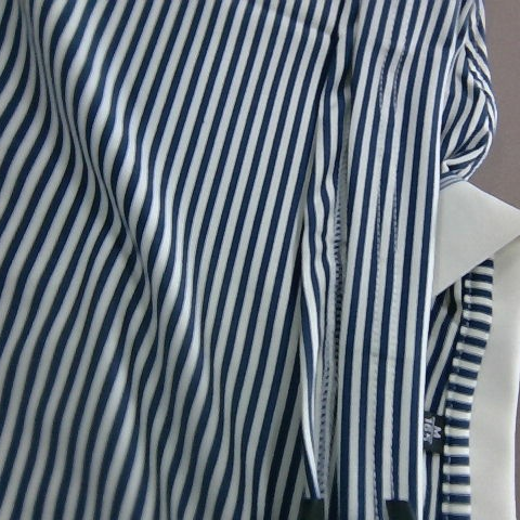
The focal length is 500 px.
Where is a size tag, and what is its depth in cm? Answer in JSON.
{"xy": [433, 425], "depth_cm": 19.0}
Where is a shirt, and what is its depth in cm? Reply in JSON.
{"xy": [238, 257], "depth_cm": 18.1}
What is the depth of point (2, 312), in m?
0.16
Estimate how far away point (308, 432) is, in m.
0.17
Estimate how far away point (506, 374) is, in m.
0.20
